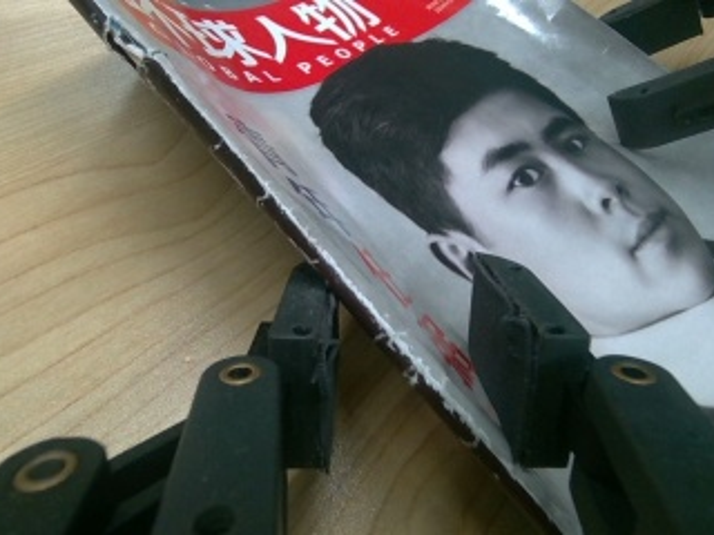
Operator: Which is the closer of the two, the spot at pixel [157, 70] or the magazine at [507, 168]?
A: the magazine at [507, 168]
B: the spot at pixel [157, 70]
Robot: B
Operator: Between the spot at pixel [592, 23] and the spot at pixel [148, 208], what's closest to the camera?
A: the spot at pixel [148, 208]
B: the spot at pixel [592, 23]
Robot: A
Operator: Estimate depth: the spot at pixel [418, 123].
A: 57.3 centimeters
B: 16.2 centimeters
C: 30.4 centimeters
D: 107.8 centimeters
Robot: B
Operator: Which sits closer to the camera, the spot at pixel [471, 422] or the spot at pixel [331, 237], in this frame?
A: the spot at pixel [471, 422]
B: the spot at pixel [331, 237]
Robot: A
Operator: Checking: how far is the spot at pixel [534, 351] from my camera right now?
A: 2.1 centimeters
B: 3.9 centimeters
C: 1.1 centimeters
D: 7.3 centimeters
Robot: D
Operator: Estimate how far the spot at pixel [148, 208] lies from the magazine at [507, 168] in the physical scene.
A: 5.5 centimeters
B: 11.1 centimeters
C: 7.8 centimeters
Robot: B
